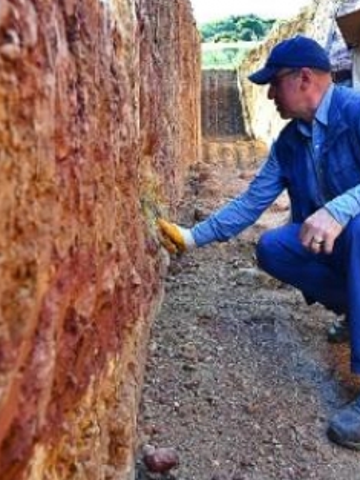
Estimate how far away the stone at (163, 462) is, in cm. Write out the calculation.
Edge pixels: (142, 460), (179, 460)
Actual span ≈ 8.2 cm
Span in the image = 179 - 142 = 37 px
Focal length ≈ 680 px
Depth = focal length * actual span / span in the image = 680 * 8.2 / 37 = 150.7 cm
